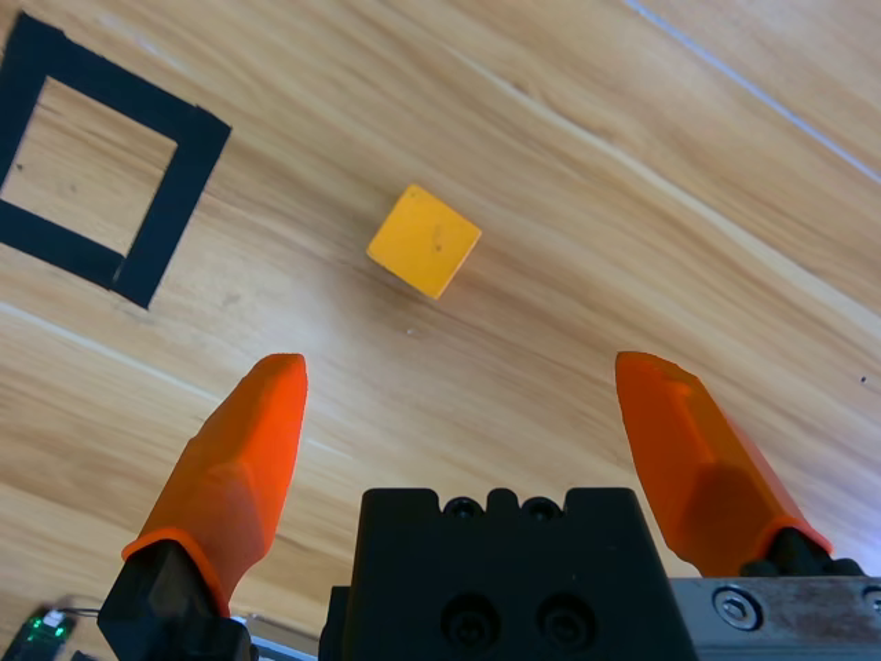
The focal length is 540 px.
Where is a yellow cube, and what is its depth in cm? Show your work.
Location: (424, 241)
Opposite edges: (387, 217), (460, 266)
Size in the image = √((460 − 387)² + (266 − 217)²) = 88 px
Actual size ≈ 4.1 cm
Distance from the camera = focal length × actual size ÷ size in the image = 540 × 4.1 ÷ 88 = 25.2 cm
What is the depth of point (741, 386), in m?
0.332
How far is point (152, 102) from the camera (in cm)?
25.9
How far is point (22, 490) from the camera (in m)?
0.287
